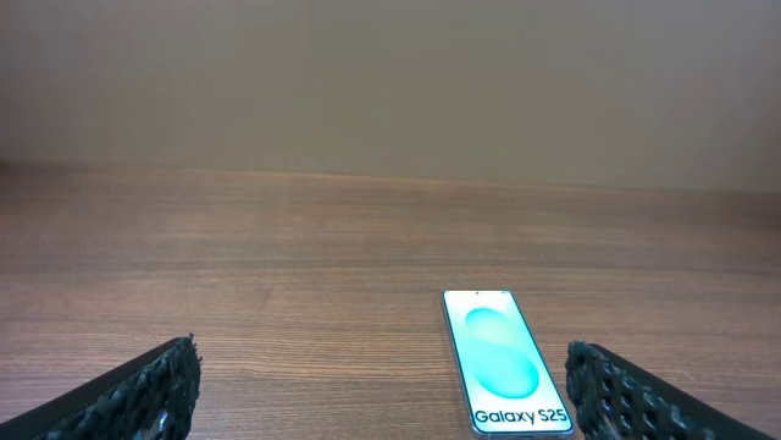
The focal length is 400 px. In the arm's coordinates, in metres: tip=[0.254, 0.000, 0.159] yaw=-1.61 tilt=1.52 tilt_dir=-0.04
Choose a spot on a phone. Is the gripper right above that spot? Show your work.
Phone: at (516, 408)
Spot straight below the gripper: below the picture
Gap right in the picture ≈ 0.100 m
Gap up in the picture ≈ 0.112 m
Picture right, in the arm's axes = (cos(yaw), sin(yaw)) = (cos(-1.61), sin(-1.61)) = (-0.039, -0.999)
Picture up, in the arm's axes = (-sin(yaw), cos(yaw)) = (0.999, -0.039)
Move = gap right × picture right + gap up × picture up = 0.100 × (-0.039, -0.999) + 0.112 × (0.999, -0.039) = (0.108, -0.104) m
Target = tip + move = (0.254, 0.000) + (0.108, -0.104) = (0.362, -0.104) m
Length of the move = √(0.108² + (-0.104)²) = 0.150 m
Lined up (within 0.02 m)? 0.150 ≥ 0.02, so no
